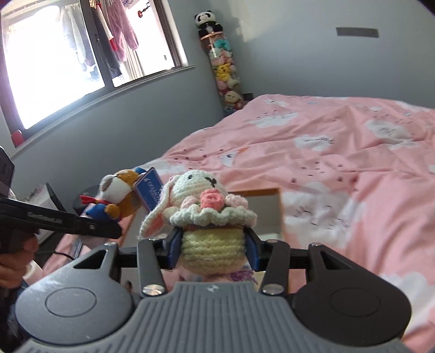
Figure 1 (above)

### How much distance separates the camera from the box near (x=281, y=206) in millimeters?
~339 mm.

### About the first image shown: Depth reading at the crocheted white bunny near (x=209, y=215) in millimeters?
~115 mm.

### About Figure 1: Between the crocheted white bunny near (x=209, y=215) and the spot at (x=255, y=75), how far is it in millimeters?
~2338 mm.

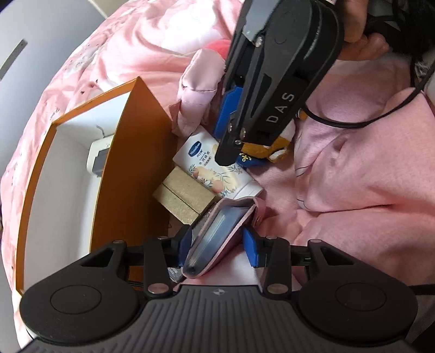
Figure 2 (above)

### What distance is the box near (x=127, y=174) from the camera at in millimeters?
~190 mm.

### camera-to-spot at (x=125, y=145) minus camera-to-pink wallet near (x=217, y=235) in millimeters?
~54 mm.

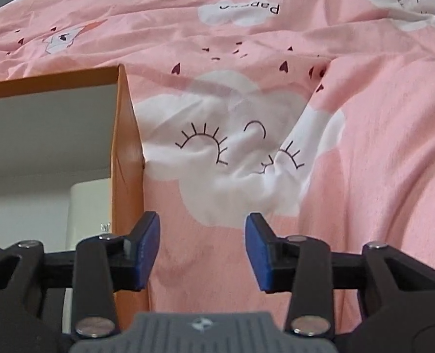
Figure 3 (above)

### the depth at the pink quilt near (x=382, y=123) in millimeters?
~277 mm.

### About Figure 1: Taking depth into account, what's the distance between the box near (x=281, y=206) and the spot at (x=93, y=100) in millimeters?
~1562 mm.

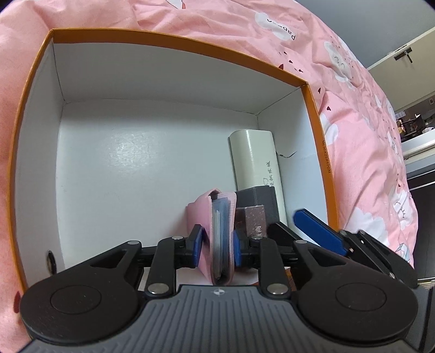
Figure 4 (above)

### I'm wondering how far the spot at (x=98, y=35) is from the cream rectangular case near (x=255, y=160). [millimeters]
~239 mm.

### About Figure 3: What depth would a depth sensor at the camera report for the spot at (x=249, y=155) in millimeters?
~361 mm.

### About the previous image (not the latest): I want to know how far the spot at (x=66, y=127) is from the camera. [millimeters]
~312 mm.

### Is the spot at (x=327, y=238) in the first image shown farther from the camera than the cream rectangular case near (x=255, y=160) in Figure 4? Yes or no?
Yes.

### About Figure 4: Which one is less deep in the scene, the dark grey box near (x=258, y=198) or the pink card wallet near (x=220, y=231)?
The pink card wallet.

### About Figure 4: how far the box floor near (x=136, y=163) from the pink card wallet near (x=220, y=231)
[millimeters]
~146 mm.

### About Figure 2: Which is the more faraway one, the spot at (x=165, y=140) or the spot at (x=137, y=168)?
The spot at (x=165, y=140).

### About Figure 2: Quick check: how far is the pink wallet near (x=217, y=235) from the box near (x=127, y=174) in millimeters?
~115 mm.

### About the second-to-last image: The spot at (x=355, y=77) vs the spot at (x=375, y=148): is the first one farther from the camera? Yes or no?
Yes.

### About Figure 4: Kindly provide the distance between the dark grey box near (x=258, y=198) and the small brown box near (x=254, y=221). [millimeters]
~30 mm.

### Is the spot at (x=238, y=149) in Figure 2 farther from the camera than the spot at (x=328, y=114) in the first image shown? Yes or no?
No.

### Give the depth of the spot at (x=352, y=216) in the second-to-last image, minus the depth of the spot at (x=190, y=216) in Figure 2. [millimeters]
60 mm.

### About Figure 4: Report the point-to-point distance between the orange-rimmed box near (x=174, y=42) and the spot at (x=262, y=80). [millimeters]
~123 mm.

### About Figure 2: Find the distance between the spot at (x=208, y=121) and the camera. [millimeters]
~252 mm.

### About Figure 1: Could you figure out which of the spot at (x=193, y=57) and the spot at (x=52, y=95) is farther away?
The spot at (x=193, y=57).

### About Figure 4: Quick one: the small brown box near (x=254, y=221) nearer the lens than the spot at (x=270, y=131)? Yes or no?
Yes.

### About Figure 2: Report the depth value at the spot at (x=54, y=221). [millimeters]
~264 mm.

